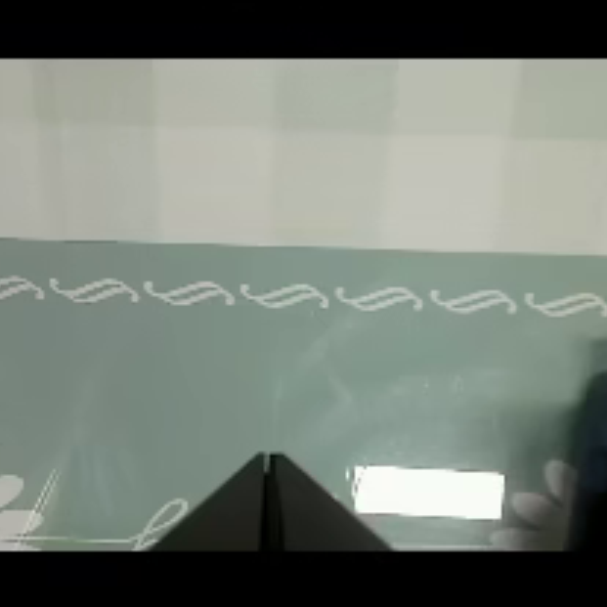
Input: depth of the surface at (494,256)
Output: 276mm.
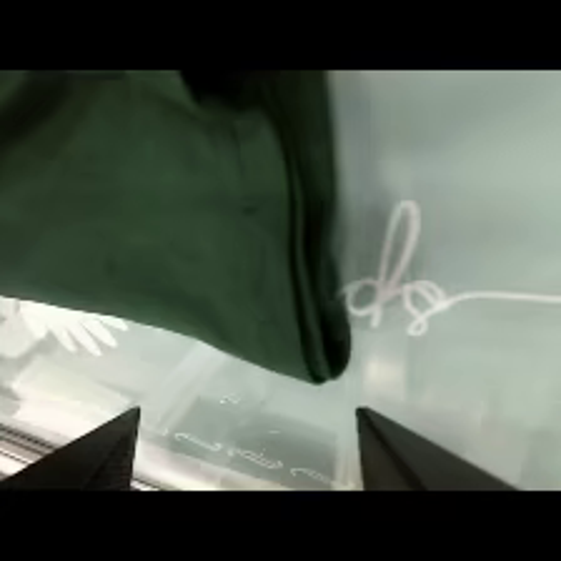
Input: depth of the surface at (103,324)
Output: 295mm.
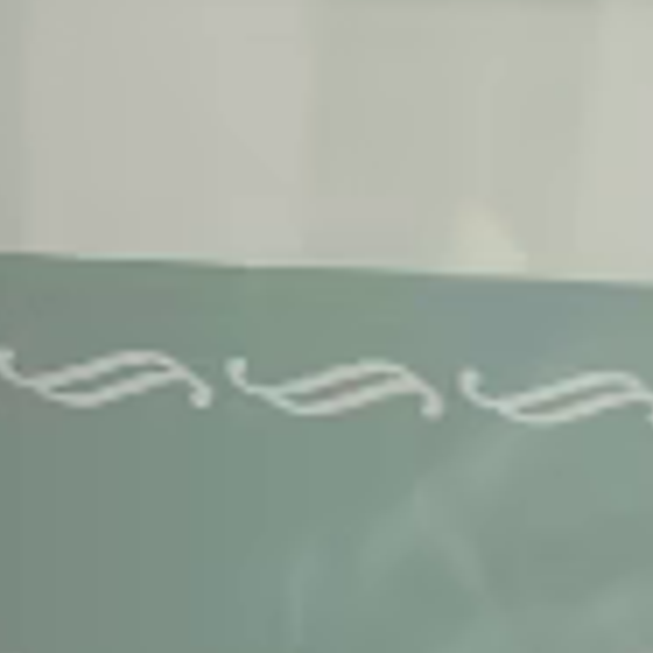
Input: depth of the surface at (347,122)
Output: 254mm.
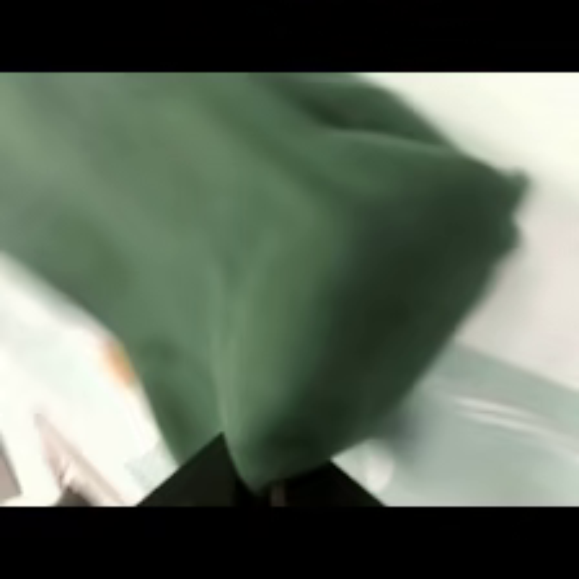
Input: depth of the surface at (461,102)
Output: 149mm.
